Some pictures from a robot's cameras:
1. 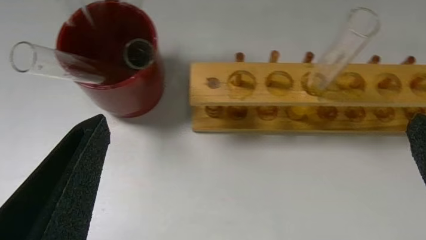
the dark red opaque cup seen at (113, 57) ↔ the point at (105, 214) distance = 5.8 inches.
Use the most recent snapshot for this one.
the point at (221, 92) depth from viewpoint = 12.1 inches.
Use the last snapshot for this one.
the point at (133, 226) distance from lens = 14.3 inches.
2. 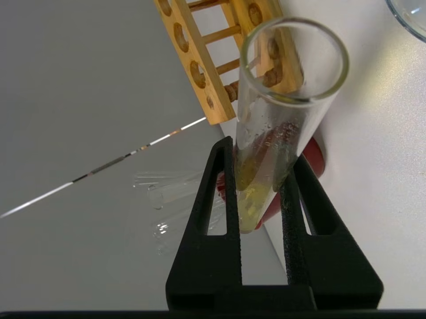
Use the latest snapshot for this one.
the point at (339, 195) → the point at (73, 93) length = 13.5 inches.
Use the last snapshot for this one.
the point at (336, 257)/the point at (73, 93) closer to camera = The point at (336, 257).
